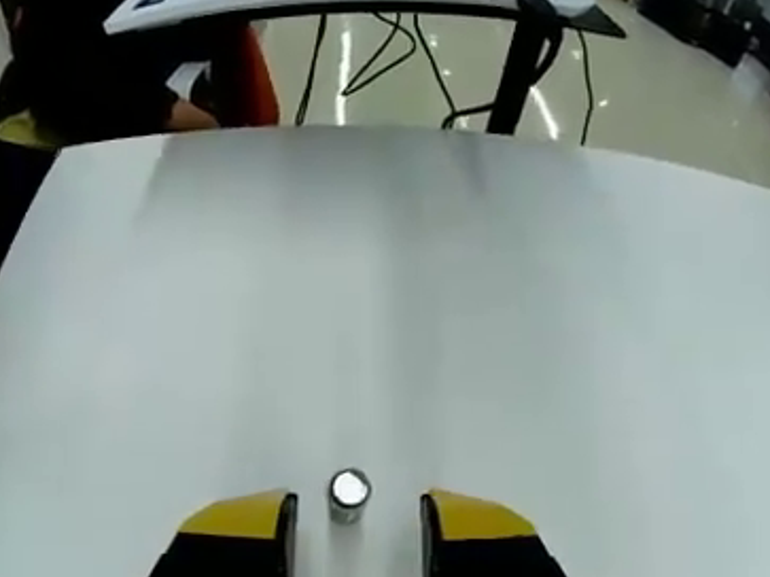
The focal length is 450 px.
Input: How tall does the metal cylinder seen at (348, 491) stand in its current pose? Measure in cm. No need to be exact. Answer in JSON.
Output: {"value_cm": 6}
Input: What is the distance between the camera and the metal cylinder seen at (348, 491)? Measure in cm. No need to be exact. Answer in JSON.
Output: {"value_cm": 14}
